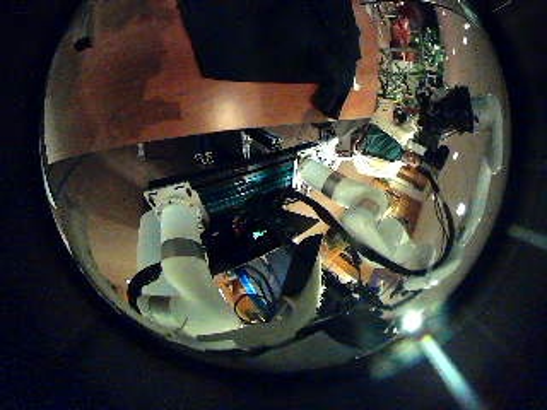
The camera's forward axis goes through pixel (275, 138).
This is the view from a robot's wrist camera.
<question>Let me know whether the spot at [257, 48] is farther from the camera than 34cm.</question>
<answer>Nope</answer>
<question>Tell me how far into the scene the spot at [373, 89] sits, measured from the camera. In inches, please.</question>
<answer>23.0</answer>
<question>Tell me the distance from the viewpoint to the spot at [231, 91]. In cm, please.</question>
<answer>22.5</answer>
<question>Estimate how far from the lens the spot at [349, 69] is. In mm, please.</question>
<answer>392</answer>
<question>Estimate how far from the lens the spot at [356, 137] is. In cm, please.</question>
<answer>95.9</answer>
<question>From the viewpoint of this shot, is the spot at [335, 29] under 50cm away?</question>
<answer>Yep</answer>
